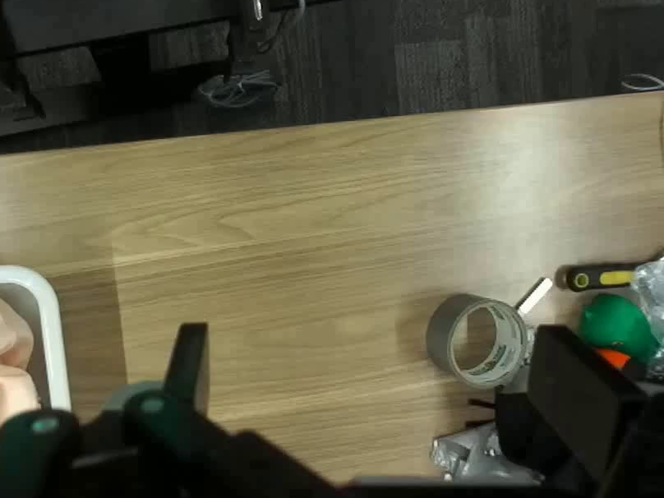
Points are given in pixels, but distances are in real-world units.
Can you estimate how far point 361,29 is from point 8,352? It comes to 1.141 m.
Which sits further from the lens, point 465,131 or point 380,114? That's point 380,114.
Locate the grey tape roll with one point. 479,342
